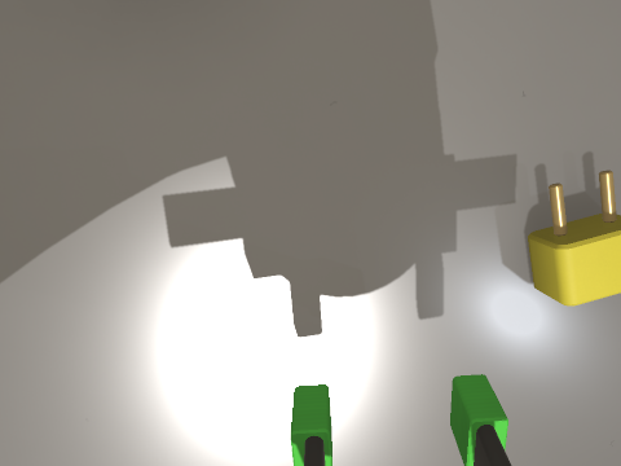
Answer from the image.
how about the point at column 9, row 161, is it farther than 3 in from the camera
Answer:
Yes
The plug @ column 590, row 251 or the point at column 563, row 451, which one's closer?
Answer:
Out of the point at column 563, row 451 and the plug @ column 590, row 251, closest to the camera is the plug @ column 590, row 251.
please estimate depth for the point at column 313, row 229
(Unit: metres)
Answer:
In this image, the depth of the point at column 313, row 229 is roughly 0.158 m.
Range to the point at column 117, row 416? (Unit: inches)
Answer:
In this image, the depth of the point at column 117, row 416 is roughly 6.6 in.
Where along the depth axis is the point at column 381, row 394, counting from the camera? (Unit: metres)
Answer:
The camera is separated from the point at column 381, row 394 by 0.173 m.
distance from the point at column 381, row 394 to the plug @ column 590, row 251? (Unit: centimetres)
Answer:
The Euclidean distance from the point at column 381, row 394 to the plug @ column 590, row 251 measures 9.1 cm.
